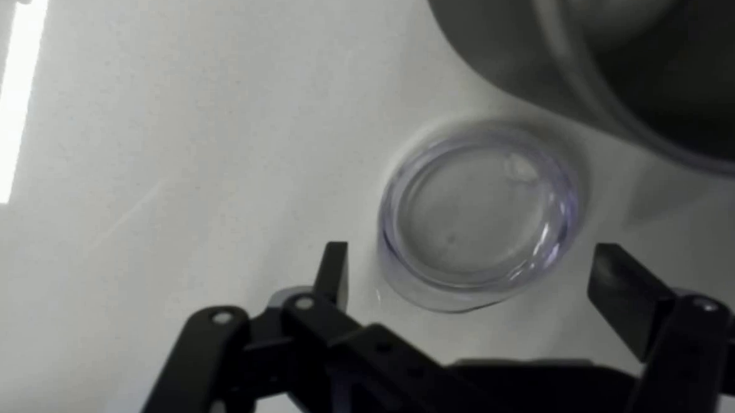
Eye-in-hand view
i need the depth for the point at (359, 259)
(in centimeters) 20.2 centimeters
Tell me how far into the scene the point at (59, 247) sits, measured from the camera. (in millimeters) 196 millimeters
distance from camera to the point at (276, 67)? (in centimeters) 16.6 centimeters
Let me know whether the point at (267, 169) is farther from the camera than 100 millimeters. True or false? true
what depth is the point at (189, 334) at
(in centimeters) 10.3 centimeters
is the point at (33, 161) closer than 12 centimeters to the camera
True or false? false
